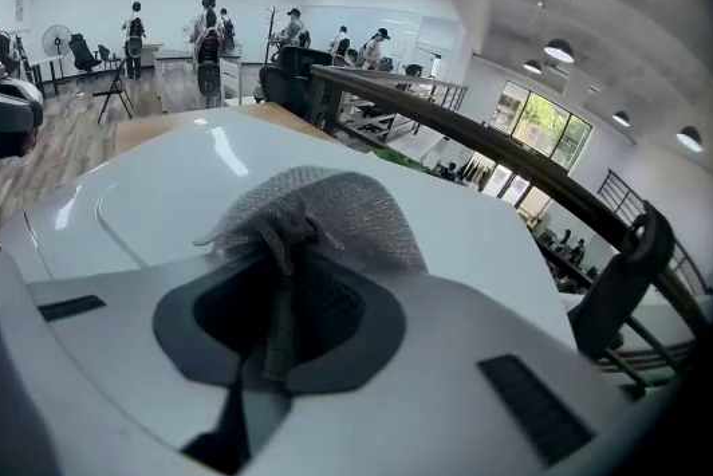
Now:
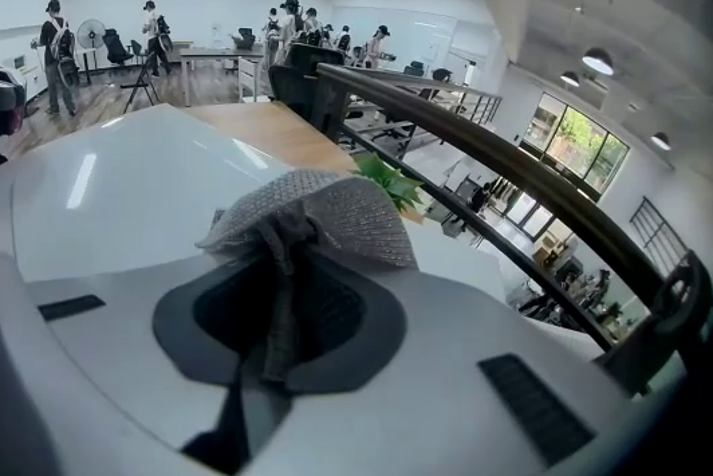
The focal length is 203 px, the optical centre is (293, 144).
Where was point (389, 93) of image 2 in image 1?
[379, 89]
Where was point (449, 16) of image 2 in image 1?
[416, 13]
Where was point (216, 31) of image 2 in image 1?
[186, 33]
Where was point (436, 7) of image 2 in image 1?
[403, 5]
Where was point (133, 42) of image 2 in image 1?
[100, 47]
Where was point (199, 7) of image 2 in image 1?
[167, 8]
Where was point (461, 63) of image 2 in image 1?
[428, 57]
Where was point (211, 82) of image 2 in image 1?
[184, 85]
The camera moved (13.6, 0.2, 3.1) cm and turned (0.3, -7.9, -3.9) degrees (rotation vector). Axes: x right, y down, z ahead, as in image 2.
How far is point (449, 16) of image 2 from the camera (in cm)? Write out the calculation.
Match in image 1: (416, 13)
Lens distortion: too large to triangulate
Depth ≈ 341.4 cm
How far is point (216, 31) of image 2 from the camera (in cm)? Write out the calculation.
Match in image 1: (186, 33)
Lens distortion: too large to triangulate
Depth ≈ 484.6 cm
